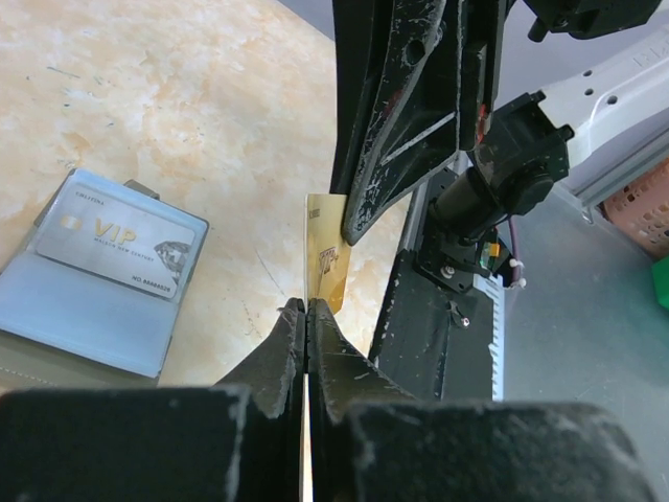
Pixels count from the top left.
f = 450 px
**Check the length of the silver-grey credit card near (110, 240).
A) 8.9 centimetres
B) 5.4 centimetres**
A

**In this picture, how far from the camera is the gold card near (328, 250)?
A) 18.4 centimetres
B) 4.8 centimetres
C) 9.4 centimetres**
A

